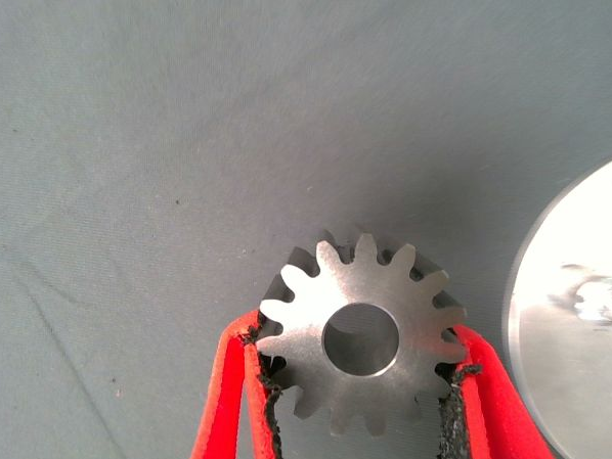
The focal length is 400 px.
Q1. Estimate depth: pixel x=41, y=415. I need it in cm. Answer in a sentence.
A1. The distance between the camera and pixel x=41, y=415 comes out to 17.3 cm.

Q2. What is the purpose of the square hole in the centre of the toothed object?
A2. The central hole is round, not square.

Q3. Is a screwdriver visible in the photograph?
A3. No, no screwdriver is visible in the photograph.

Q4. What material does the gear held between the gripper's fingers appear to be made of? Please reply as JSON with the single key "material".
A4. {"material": "metal"}

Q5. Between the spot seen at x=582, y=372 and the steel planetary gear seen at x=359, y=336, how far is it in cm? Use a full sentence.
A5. The real-world distance between the steel planetary gear seen at x=359, y=336 and the spot seen at x=582, y=372 is approximately 10.4 cm.

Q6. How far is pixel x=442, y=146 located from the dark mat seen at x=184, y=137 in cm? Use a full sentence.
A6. distance from pixel x=442, y=146 to the dark mat seen at x=184, y=137 is roughly 9.6 cm

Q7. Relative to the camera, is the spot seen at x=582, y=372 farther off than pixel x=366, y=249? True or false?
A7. True

